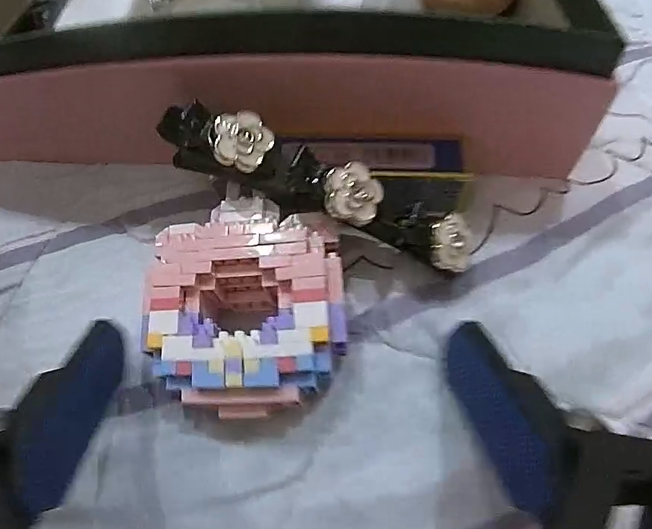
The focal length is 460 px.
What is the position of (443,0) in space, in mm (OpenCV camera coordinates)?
(52, -108, 166)

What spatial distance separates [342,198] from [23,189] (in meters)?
0.123

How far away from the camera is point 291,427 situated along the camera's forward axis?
0.370ft

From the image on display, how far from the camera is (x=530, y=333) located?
0.397ft

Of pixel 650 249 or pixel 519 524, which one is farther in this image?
pixel 650 249

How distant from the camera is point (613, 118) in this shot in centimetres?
15.5

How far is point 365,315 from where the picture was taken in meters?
0.126

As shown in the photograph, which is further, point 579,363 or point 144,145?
point 144,145

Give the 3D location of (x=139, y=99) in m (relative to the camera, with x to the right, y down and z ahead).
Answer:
(-0.054, -0.047, 0.120)

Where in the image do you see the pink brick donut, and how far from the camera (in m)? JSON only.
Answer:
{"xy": [244, 314], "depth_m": 0.123}

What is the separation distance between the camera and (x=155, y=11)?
0.186m

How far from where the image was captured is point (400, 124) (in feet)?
0.417

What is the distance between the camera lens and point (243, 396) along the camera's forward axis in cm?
10.2

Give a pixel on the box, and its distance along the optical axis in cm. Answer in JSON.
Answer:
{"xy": [249, 78], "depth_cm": 11.3}

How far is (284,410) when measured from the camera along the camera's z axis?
0.114 meters

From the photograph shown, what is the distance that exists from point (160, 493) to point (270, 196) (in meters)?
0.084

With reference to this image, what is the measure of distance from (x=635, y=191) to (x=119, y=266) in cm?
18.0

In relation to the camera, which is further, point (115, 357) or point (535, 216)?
point (535, 216)

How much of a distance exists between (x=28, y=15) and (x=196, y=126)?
155 millimetres
